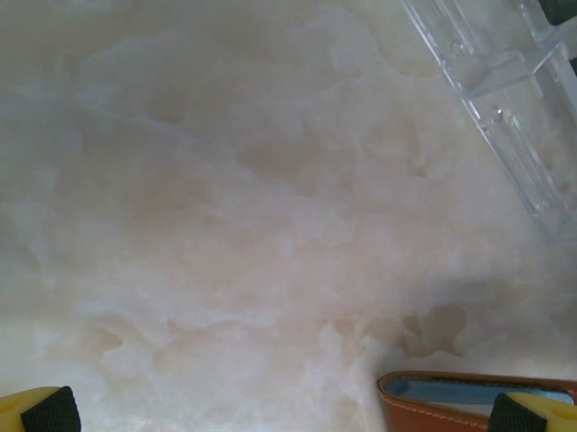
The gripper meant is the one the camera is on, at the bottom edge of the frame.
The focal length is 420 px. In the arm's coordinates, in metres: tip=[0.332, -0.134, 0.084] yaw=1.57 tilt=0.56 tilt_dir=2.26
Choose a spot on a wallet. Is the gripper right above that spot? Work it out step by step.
Wallet: pixel (435, 412)
Where the gripper would land: (201, 330)
Offset right in the picture: about 0.080 m
Offset up in the picture: about -0.032 m
Picture right, in the arm's axes = (cos(yaw), sin(yaw)) = (cos(1.57), sin(1.57)) = (0.001, 1.000)
Picture up, in the arm's axes = (-sin(yaw), cos(yaw)) = (-1.000, 0.001)
Move = offset right * picture right + offset up * picture up = 0.080 * (0.001, 1.000) + (-0.032) * (-1.000, 0.001) = (0.032, 0.080) m
New position = tip + move = (0.332, -0.134) + (0.032, 0.080) = (0.364, -0.054) m
Length of the move = sqrt(0.032^2 + 0.080^2) = 0.086 m
Lined up (within 0.02 m)? 0.086 >= 0.02, so no
